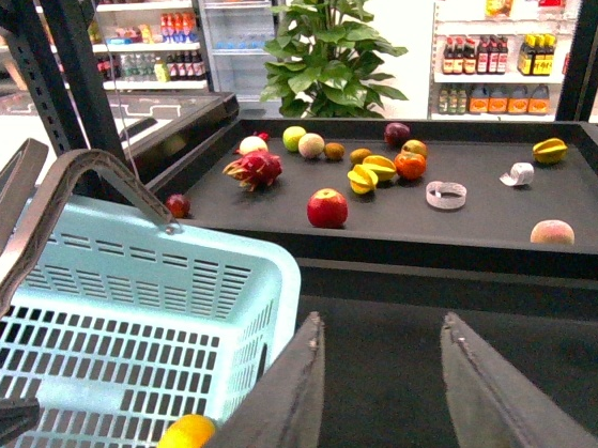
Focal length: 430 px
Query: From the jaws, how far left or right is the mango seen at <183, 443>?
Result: Should be 16.5 centimeters left.
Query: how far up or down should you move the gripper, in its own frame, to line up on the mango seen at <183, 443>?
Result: You'd move 33.3 centimeters down.
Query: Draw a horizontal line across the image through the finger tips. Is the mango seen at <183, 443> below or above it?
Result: In the image, the mango seen at <183, 443> is below the finger tips.
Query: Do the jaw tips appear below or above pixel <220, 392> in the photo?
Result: In the photo, the jaw tips are above pixel <220, 392>.
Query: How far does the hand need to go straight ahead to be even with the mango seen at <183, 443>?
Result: 18.4 centimeters or so.
